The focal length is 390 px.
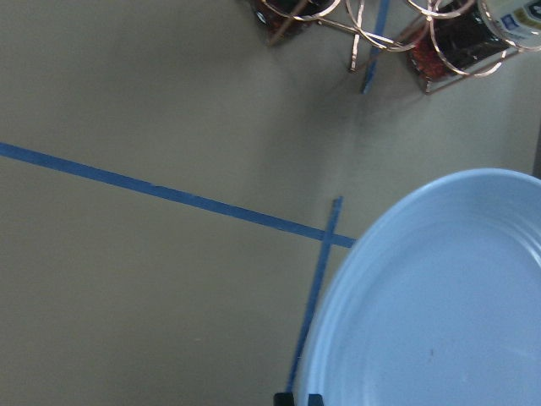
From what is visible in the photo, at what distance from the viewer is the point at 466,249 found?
0.203 metres

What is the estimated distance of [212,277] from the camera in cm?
34.1

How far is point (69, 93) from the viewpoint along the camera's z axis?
317 millimetres

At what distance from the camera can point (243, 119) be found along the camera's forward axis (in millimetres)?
357

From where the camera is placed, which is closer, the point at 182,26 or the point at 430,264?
the point at 430,264

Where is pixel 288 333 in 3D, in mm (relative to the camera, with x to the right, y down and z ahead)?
(16, 117, 357)

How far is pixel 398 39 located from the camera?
1.312 ft

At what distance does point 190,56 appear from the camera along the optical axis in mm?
347

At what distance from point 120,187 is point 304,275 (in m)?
0.179

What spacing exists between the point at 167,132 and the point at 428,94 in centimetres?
27.0

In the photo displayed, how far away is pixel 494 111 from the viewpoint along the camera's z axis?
0.438 metres

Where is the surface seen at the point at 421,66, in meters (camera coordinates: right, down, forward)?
(0.151, -0.139, 0.394)

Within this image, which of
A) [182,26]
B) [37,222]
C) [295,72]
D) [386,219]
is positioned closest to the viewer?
[386,219]

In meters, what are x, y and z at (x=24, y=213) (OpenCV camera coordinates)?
(-0.191, 0.006, 0.303)

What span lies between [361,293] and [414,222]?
42 mm

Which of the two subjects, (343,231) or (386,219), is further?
(343,231)

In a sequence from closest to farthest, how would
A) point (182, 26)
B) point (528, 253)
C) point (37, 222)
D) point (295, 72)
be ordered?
1. point (528, 253)
2. point (37, 222)
3. point (182, 26)
4. point (295, 72)

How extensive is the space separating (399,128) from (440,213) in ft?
0.756

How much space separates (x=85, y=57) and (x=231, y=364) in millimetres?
286

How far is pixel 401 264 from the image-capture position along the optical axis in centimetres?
19.1

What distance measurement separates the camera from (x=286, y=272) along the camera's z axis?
0.359m

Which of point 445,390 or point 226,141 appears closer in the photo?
point 445,390

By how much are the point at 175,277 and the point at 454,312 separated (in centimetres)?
21.8
